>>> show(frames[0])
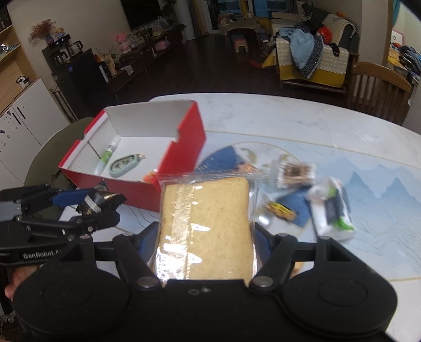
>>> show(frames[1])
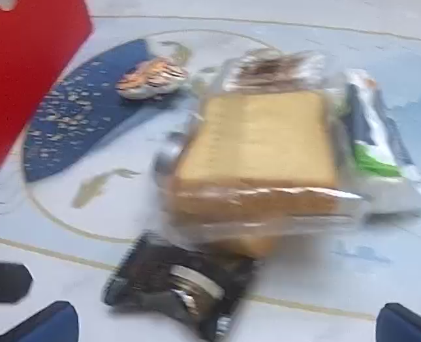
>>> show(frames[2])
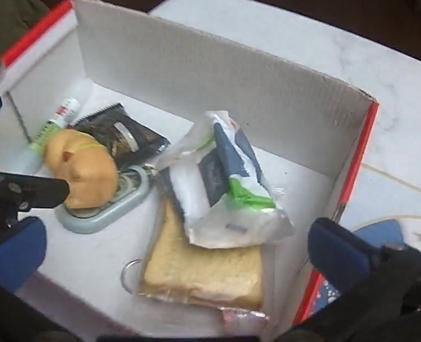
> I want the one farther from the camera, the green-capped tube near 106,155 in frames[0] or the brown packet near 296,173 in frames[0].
the green-capped tube
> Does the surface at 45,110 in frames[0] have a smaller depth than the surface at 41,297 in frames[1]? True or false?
false
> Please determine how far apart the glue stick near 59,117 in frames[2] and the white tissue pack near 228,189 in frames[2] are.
approx. 0.200 metres
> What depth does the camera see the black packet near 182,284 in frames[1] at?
approx. 0.254 metres
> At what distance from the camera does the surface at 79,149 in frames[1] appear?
approx. 0.380 metres
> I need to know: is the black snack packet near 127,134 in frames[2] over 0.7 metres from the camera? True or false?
false
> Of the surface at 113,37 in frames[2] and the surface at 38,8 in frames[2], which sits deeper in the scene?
the surface at 38,8 in frames[2]
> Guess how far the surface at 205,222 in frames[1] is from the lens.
approx. 0.248 metres
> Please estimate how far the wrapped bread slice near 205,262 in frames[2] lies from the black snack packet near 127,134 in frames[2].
approx. 0.136 metres
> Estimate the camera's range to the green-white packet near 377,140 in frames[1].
approx. 0.283 metres
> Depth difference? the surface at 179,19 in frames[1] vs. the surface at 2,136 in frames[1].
approx. 0.112 metres
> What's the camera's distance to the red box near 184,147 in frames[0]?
approx. 0.357 metres
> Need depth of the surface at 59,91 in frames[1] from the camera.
approx. 0.438 metres
